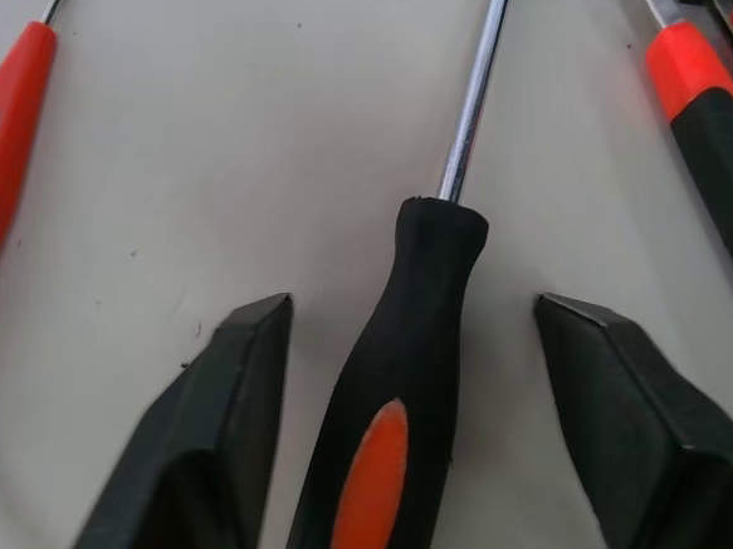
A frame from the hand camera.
The spot at (591, 179) appears at a camera distance of 10.3 cm.
Comparing the spot at (653, 375) and the spot at (648, 181), the smaller distance from the camera belongs to the spot at (653, 375).
From the lens, the spot at (93, 45) is about 11.8 cm away.
